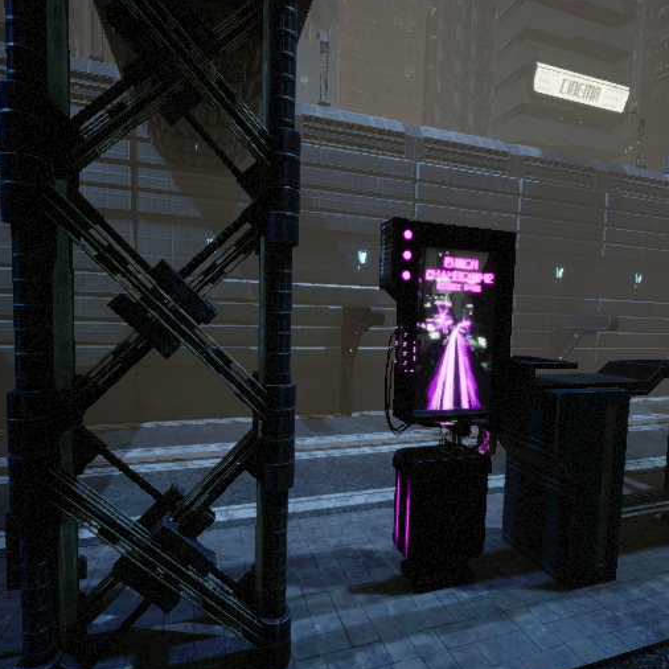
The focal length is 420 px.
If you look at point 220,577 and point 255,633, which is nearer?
point 255,633

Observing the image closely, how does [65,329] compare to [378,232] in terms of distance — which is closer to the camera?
[65,329]

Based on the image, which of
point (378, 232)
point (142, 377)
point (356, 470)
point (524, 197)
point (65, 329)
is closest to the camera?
point (65, 329)

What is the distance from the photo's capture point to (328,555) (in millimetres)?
7936

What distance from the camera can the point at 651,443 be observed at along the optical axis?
15646mm

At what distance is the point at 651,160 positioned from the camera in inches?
1839

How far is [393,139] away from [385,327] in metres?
8.89

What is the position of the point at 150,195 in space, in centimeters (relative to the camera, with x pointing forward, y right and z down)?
(1699, -716, -540)

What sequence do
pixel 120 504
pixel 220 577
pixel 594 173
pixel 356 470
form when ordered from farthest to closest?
pixel 594 173
pixel 356 470
pixel 120 504
pixel 220 577

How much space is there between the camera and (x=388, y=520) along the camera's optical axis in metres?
9.36

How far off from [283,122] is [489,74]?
140 feet

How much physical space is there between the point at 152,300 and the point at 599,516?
25.8 feet

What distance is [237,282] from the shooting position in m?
18.1

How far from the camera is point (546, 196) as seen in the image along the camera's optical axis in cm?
2236

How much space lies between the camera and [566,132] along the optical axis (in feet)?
120

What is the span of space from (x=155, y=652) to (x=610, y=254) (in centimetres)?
2726

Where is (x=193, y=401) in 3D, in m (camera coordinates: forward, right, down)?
(18.02, -5.90, 2.85)

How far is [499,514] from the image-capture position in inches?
381

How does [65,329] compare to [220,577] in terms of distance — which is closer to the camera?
[65,329]

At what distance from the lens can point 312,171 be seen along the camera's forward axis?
18744mm

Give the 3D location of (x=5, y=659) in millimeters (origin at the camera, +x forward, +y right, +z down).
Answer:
(5546, -4248, 4218)

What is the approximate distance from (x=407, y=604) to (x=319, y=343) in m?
13.4

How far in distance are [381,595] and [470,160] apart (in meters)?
20.6
